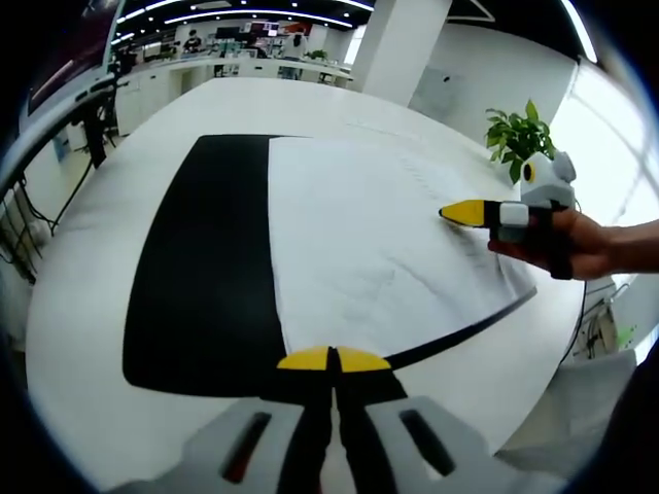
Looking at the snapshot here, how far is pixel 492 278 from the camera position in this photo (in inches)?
7.68

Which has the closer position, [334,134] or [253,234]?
[253,234]

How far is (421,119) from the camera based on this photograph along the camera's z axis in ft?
2.65

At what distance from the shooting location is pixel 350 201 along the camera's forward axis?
8.59 inches

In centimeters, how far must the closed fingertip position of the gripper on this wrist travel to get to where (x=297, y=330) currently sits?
2.7

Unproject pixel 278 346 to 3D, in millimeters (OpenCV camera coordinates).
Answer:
(-32, 59, 117)

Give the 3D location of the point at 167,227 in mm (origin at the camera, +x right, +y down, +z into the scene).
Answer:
(-139, -16, 144)

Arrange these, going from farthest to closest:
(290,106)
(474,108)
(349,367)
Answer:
(474,108)
(290,106)
(349,367)

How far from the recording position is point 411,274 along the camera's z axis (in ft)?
0.56

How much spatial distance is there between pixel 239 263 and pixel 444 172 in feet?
1.27

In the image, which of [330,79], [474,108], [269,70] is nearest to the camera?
[269,70]

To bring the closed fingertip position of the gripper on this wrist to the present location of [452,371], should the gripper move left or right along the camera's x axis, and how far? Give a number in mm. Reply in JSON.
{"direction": "right", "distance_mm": 90}

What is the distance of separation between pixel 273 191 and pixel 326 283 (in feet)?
0.36

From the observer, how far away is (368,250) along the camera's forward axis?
7.02 inches

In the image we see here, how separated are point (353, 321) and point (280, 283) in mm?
55

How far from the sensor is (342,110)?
1.601ft

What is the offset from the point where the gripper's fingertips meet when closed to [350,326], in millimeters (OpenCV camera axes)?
(8, -7, 17)

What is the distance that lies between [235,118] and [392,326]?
1.308 ft

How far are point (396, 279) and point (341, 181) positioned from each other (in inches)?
5.13

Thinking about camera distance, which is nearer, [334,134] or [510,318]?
[510,318]

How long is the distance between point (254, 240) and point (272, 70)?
2.24 metres

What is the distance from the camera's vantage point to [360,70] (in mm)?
2116

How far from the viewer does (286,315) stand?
0.420 ft

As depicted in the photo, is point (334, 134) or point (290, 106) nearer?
point (334, 134)

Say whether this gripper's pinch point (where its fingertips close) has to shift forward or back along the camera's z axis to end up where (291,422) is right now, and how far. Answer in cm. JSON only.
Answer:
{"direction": "back", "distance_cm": 6.9}

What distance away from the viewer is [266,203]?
0.625ft

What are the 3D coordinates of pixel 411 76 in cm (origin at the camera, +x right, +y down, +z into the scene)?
(105.7, -226.9, 208.4)
